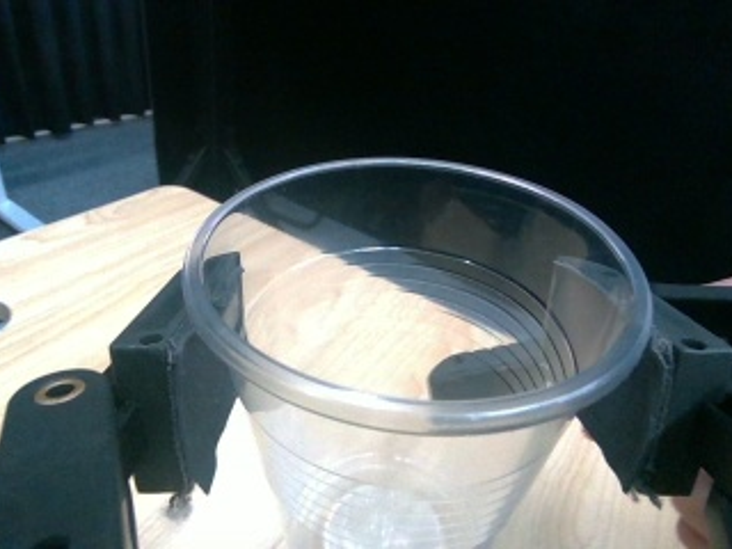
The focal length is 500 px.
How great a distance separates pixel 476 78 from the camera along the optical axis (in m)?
0.96

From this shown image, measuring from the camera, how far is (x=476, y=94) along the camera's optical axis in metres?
0.97

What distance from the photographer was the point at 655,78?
799 millimetres

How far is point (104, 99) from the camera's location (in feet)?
7.18

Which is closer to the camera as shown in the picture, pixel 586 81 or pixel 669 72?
pixel 669 72

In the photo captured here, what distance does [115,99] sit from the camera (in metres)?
2.20

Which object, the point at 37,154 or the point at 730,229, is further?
the point at 37,154

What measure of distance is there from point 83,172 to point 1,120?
437 millimetres

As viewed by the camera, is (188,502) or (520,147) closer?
(188,502)

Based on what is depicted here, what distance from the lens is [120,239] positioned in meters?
0.43

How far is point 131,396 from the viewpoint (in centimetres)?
7.2

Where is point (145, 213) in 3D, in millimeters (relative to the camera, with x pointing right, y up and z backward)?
(-216, 59, -479)

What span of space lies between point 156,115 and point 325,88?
0.54 meters

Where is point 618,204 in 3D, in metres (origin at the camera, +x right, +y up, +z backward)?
(0.450, 0.124, -0.896)

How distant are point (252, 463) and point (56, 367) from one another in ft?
0.47

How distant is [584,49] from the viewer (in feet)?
2.75

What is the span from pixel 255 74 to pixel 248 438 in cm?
118.7
